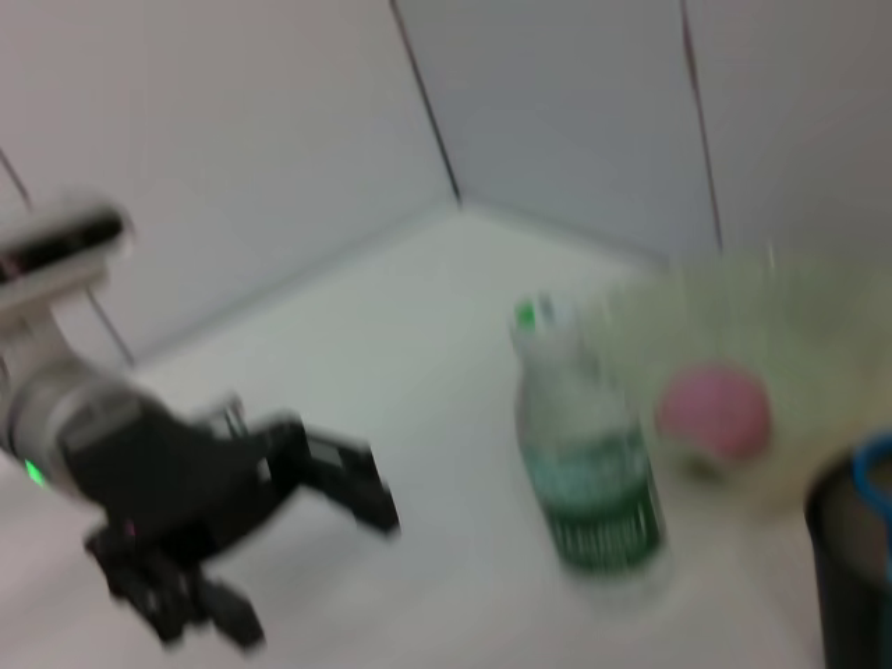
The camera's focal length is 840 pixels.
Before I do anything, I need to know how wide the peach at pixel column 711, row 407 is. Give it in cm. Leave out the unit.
6.3

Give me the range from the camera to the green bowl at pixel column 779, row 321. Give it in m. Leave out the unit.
0.572

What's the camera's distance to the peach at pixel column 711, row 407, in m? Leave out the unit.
0.478

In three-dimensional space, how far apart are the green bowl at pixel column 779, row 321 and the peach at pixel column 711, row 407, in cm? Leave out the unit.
12.9

